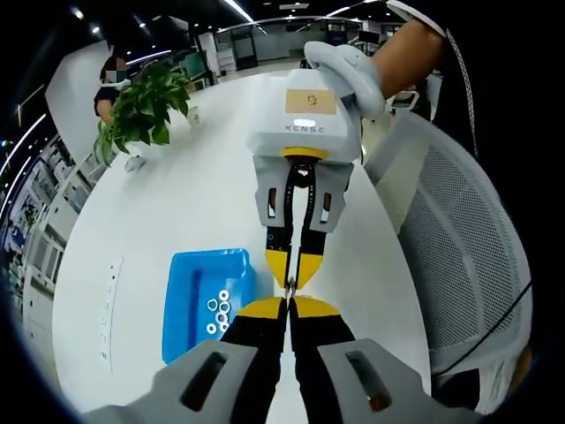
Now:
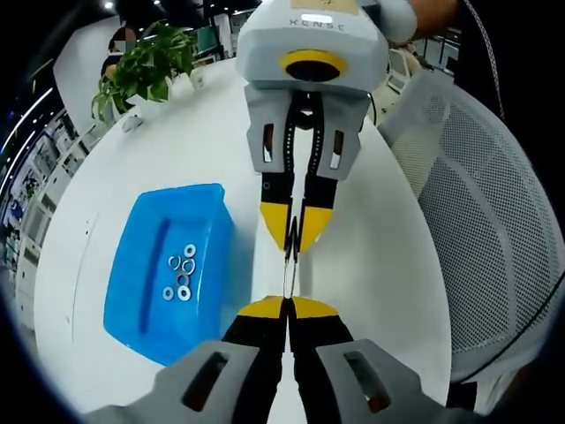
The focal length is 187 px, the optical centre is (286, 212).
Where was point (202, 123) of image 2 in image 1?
[208, 170]
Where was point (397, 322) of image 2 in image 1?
[381, 332]
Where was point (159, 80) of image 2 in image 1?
[159, 125]
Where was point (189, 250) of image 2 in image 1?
[223, 295]
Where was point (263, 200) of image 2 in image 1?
moved
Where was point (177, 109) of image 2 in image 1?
[178, 151]
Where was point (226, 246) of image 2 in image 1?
[253, 290]
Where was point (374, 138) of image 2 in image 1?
[362, 178]
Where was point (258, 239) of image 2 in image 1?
[275, 282]
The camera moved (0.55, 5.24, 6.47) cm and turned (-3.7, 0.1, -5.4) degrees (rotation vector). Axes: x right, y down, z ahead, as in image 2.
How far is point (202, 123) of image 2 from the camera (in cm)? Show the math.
Same point in image 1: (208, 170)
Lens distortion: too large to triangulate
Estimated depth: about 36.3 cm
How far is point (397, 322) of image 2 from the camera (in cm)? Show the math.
Same point in image 1: (381, 332)
Lens distortion: too large to triangulate
Estimated depth: about 12.9 cm
